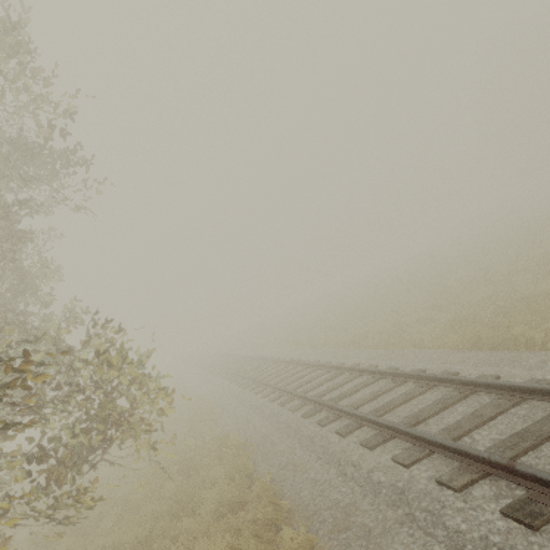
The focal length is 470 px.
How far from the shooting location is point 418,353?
12479 mm

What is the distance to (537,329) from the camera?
33.4ft

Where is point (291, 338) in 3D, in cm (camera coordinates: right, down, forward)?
(86, 398, 2818)

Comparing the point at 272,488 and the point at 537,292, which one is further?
the point at 537,292

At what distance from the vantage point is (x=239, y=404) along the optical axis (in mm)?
15971

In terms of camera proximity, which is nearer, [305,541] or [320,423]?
[305,541]

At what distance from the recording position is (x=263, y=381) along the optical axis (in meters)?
16.1

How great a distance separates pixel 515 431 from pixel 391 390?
3793mm

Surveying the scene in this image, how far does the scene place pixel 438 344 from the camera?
12.8 meters

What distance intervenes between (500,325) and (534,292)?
1751mm

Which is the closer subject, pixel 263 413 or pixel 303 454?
pixel 303 454

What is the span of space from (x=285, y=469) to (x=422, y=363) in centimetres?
449

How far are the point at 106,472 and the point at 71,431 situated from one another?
31.7 ft

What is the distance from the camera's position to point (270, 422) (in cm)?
1188

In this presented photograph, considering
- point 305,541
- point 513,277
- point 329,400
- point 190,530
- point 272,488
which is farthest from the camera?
point 513,277

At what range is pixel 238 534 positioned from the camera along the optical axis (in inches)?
270

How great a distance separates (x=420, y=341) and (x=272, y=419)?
5305mm

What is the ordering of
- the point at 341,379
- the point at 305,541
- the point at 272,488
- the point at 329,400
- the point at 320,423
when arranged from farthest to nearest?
1. the point at 341,379
2. the point at 329,400
3. the point at 320,423
4. the point at 272,488
5. the point at 305,541

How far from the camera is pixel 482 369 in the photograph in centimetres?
882

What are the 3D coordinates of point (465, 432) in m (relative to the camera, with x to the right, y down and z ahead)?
(2.54, 2.18, 6.46)
